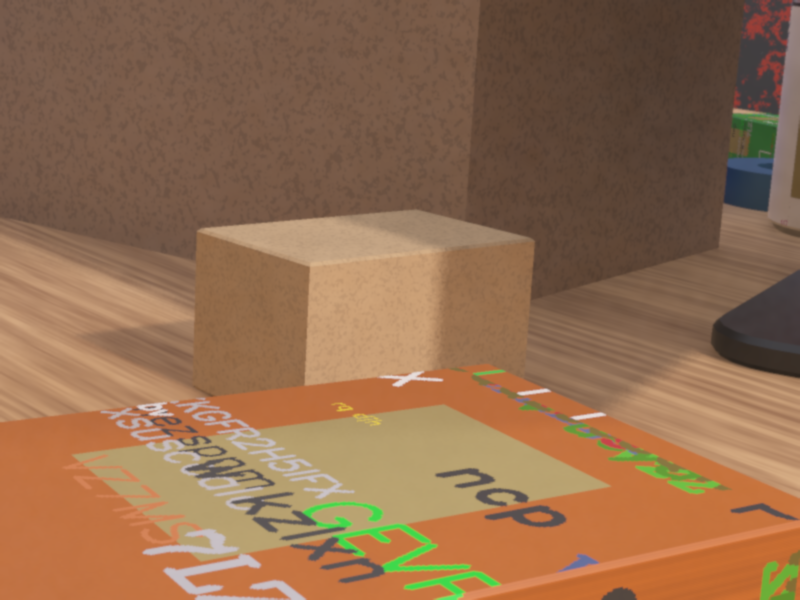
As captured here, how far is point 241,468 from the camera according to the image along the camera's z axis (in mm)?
246

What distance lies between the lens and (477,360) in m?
0.414

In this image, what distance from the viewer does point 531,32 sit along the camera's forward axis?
0.512m

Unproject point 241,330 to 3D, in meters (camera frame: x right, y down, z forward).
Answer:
(-0.041, 0.008, 0.394)

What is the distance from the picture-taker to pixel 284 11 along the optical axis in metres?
0.532

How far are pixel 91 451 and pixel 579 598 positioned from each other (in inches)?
3.35

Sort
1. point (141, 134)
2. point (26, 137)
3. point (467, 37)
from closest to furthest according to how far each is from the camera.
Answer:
point (467, 37)
point (141, 134)
point (26, 137)

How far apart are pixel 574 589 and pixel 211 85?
1.234 feet

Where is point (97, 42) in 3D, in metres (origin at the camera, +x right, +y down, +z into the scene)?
(-0.116, -0.099, 0.590)

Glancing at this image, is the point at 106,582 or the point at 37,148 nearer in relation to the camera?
the point at 106,582

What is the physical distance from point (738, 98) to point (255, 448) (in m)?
3.017

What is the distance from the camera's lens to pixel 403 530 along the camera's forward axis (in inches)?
8.82

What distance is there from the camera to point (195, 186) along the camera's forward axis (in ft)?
1.871

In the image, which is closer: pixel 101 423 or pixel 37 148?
pixel 101 423

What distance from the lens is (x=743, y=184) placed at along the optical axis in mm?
777

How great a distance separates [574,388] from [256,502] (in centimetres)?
21.6

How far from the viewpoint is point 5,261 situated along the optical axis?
0.556 metres

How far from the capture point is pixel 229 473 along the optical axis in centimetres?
24.3

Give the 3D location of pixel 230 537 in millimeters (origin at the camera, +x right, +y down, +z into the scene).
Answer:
(-24, 34, 218)

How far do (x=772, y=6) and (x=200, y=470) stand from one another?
3.033m

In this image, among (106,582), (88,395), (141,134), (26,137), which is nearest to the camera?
(106,582)

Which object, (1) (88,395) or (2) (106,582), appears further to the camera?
(1) (88,395)

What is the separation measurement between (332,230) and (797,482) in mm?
137
